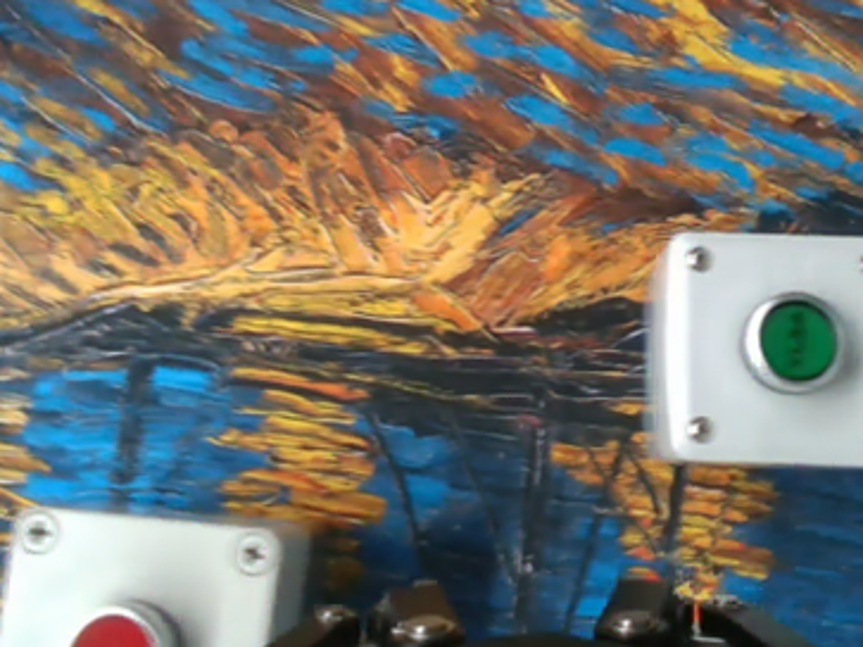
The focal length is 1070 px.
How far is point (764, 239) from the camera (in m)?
0.330
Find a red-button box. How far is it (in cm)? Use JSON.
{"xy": [141, 629], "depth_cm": 28.4}
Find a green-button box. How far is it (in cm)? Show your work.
Position in the image: (776, 348)
Edge pixels: (798, 298), (798, 381)
Size in the image = 381 - 298 = 83 px
Physical size ~ 2.4 cm
Distance from the camera = focal length * physical size / size in the image = 1070 * 2.4 / 83 = 30.9 cm
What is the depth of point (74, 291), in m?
0.395
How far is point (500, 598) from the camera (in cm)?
38.0
